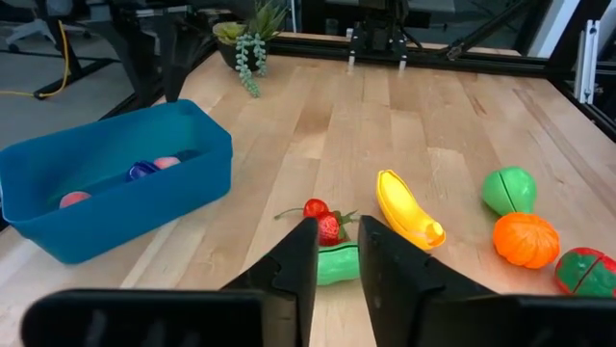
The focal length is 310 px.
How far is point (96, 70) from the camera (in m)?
2.593
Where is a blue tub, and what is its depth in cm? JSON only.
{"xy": [78, 159], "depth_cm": 33.6}
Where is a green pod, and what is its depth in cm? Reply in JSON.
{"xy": [339, 256], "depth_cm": 24.9}
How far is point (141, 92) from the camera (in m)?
0.301
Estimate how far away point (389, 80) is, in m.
0.599
